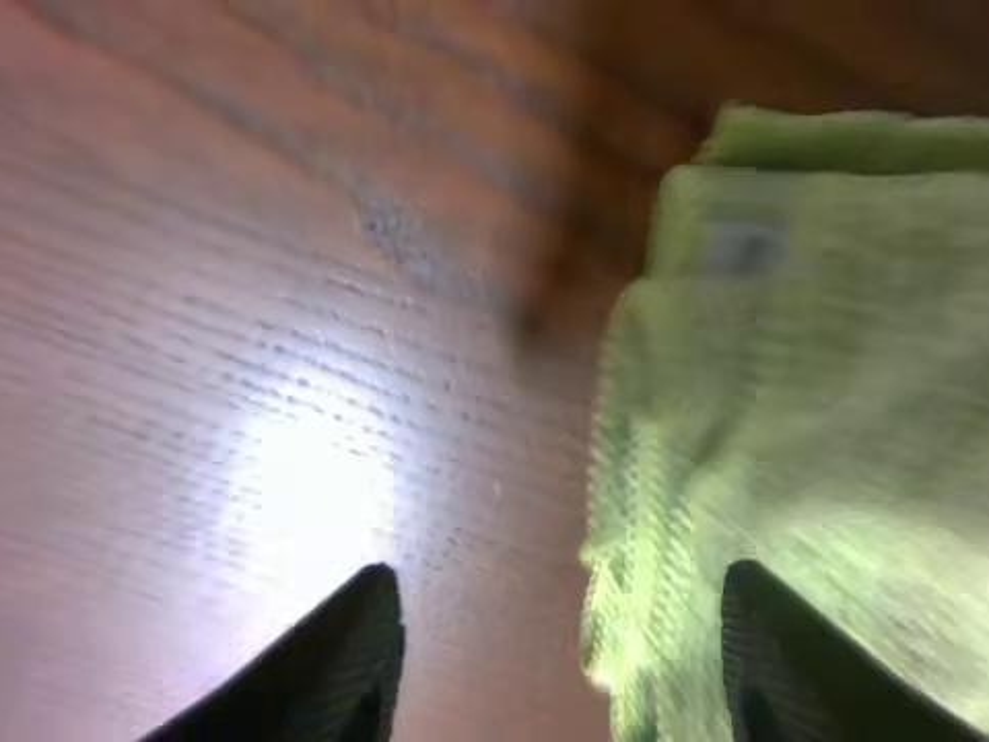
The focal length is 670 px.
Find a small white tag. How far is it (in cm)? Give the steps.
Position in the image: (744, 248)
Endpoints: (703, 247), (786, 247)
Apparent span = 786 − 703 = 83 px
Physical span ≈ 1.4 cm
Distance = focal length × physical span / apparent span = 670 × 1.4 / 83 = 11.3 cm
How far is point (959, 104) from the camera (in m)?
0.115
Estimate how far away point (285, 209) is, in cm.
12.0
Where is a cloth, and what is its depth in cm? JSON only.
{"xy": [909, 411], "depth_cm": 11.5}
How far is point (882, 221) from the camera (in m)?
0.110
